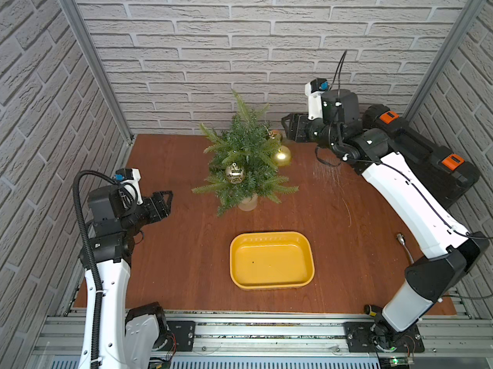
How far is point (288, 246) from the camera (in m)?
0.916
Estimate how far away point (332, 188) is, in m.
1.069
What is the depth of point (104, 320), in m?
0.431
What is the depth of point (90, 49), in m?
0.934
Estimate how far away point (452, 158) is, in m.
0.796
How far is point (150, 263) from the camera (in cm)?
88.6
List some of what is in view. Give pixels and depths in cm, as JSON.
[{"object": "black plastic tool case", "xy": [456, 175], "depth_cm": 77.0}, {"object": "aluminium mounting rail", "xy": [438, 336], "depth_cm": 77.3}, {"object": "wooden tree base", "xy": [249, 203], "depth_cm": 97.8}]
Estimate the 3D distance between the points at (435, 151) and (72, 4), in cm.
114.5
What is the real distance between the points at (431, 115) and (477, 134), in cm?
24.0
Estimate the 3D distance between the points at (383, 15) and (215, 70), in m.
0.575
